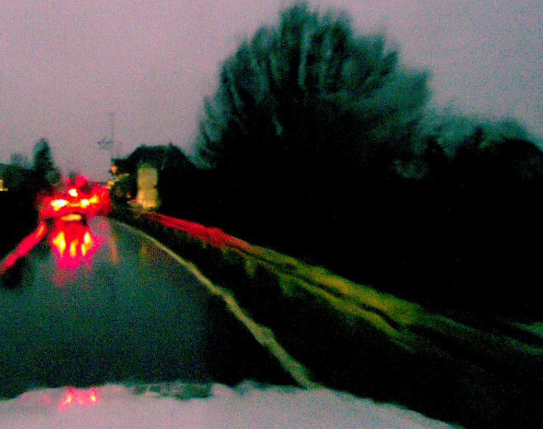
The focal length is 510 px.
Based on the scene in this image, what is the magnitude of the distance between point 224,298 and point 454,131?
1955 centimetres

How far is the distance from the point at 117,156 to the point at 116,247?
756 centimetres

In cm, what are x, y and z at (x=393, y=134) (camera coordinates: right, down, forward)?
(295, -206, 1393)

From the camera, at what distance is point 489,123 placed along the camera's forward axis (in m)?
22.9

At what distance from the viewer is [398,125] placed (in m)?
14.9

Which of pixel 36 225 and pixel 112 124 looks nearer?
pixel 36 225

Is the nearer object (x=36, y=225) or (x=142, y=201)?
(x=36, y=225)

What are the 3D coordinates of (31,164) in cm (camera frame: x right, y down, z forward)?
(-1221, -243, 2368)

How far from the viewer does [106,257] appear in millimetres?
40529

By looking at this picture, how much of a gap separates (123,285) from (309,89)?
2992 cm

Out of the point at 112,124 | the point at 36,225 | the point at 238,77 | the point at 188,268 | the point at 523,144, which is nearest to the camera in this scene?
the point at 188,268

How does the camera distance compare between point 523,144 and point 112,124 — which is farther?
point 112,124

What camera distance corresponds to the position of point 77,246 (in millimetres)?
26751

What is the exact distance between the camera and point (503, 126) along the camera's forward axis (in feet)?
76.2

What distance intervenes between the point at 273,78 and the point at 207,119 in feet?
8.57

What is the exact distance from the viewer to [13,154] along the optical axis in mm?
23020

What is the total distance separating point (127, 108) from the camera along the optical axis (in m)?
40.0

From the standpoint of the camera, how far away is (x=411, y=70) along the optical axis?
1412 centimetres

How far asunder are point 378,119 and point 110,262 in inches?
1268

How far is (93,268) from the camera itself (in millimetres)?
40115

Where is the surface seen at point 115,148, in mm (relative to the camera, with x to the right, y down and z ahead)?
(-13209, -5365, 40361)

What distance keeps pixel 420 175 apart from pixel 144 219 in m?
11.8

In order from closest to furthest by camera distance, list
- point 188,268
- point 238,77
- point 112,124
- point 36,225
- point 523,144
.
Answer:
point 188,268, point 238,77, point 36,225, point 523,144, point 112,124
